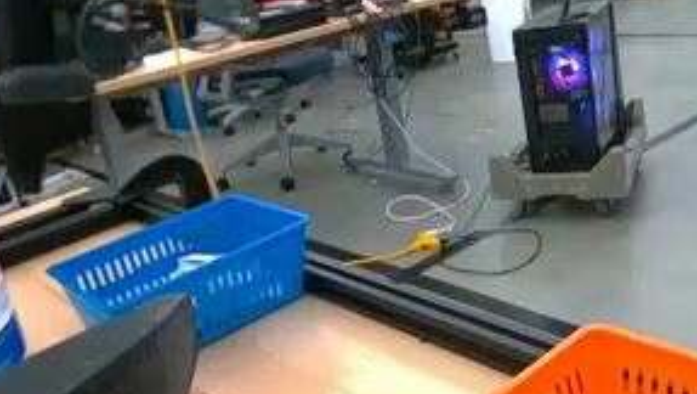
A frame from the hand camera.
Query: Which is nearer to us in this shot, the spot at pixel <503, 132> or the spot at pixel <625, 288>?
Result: The spot at pixel <625, 288>
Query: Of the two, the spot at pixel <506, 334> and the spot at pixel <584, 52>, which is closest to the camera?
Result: The spot at pixel <506, 334>
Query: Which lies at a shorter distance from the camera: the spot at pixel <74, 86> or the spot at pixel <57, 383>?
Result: The spot at pixel <57, 383>
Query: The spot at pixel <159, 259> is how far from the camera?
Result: About 0.596 m
